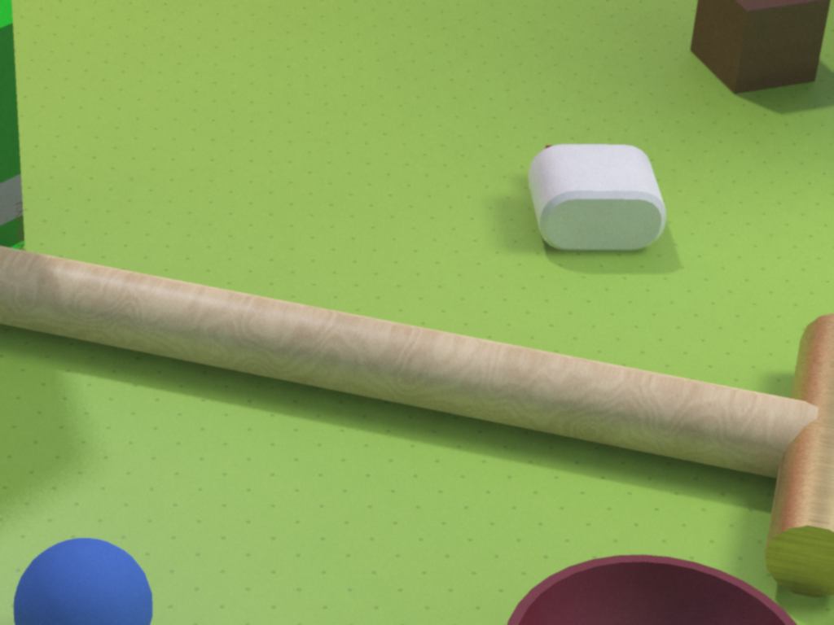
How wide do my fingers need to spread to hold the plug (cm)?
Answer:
Approx. 4.6 centimetres.
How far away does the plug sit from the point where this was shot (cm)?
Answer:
Approx. 75.0 centimetres.
